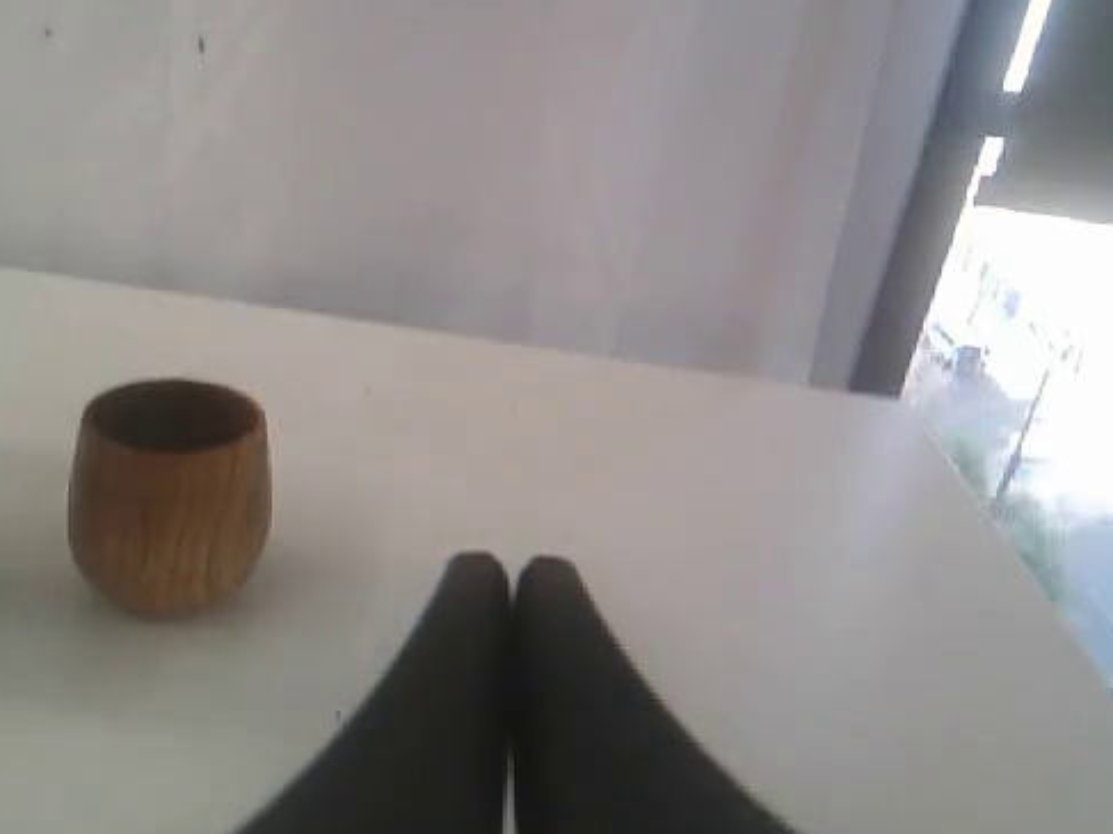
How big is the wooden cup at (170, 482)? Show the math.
Real size: about 9.6 cm
Endpoints: (170, 380), (170, 618)
Size in the image = 618 - 380 = 238 px
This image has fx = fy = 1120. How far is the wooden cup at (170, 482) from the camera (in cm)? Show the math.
Depth = focal length * real size / size in the image = 1120 * 9.6 / 238 = 45.2 cm
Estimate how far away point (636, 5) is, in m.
0.697
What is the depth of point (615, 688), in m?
0.089
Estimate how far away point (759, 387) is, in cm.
78.8
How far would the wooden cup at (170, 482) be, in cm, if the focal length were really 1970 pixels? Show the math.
Depth = focal length * real size / size in the image = 1970 * 9.6 / 238 = 79.5 cm
